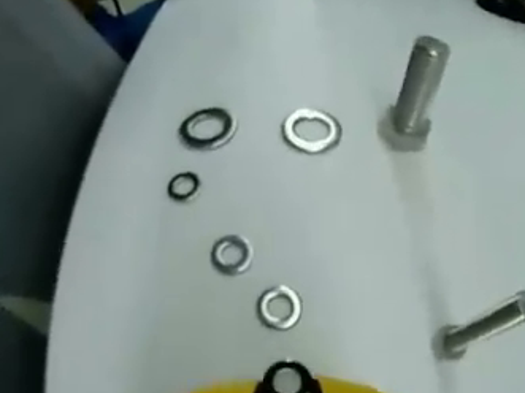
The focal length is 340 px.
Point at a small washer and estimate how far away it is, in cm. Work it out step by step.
Pixel: (279, 322)
Edge pixels: (257, 308), (300, 308)
Span in the image = 300 - 257 = 43 px
Actual span ≈ 1.9 cm
Depth = focal length * actual span / span in the image = 340 * 1.9 / 43 = 15.0 cm
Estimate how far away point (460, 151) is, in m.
0.186
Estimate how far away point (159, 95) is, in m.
0.222
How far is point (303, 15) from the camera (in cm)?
28.0
